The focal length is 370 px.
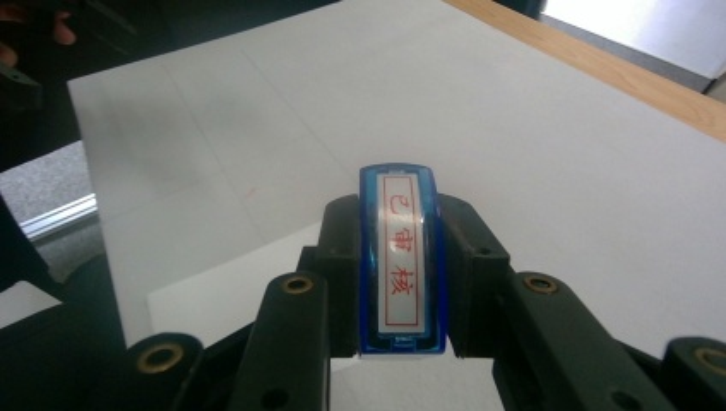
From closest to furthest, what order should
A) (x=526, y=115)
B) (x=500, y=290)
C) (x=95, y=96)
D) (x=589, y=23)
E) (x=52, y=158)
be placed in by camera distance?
1. (x=500, y=290)
2. (x=526, y=115)
3. (x=95, y=96)
4. (x=52, y=158)
5. (x=589, y=23)

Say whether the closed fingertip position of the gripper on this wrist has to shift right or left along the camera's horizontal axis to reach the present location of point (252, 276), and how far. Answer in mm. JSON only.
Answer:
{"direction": "left", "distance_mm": 88}

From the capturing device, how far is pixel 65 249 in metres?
1.13

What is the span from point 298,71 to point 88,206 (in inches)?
45.54

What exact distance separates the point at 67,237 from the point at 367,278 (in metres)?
1.42

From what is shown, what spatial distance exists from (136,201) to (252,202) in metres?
0.10

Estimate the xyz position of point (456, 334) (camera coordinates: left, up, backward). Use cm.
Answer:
(-2.0, -2.8, -8.1)

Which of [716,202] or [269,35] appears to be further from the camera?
[269,35]

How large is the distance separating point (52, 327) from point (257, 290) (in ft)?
0.49

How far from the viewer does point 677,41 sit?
1.55m

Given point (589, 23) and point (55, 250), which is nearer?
point (55, 250)

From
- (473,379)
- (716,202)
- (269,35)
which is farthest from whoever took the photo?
(269,35)

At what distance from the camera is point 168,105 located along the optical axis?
1.332 ft

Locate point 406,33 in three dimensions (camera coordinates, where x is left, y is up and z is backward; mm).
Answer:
(-58, 225, -486)

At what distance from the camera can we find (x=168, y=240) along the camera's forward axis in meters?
0.29

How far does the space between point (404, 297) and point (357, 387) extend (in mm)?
161

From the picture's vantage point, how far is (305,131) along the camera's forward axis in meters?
0.37

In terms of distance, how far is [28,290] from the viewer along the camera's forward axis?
0.30 metres

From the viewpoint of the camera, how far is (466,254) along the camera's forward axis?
7.5cm

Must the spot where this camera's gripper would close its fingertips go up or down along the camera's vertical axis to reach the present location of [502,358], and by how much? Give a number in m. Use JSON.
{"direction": "down", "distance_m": 0.024}

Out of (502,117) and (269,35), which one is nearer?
(502,117)

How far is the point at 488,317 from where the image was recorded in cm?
7.6

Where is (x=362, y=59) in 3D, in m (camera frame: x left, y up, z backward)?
(0.000, 0.177, -0.451)

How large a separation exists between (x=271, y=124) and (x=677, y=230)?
36.0cm

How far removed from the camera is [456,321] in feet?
0.26

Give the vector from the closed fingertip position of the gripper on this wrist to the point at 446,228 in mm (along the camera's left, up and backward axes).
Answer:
(-11, 1, 25)

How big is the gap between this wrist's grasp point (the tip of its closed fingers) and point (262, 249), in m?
0.19
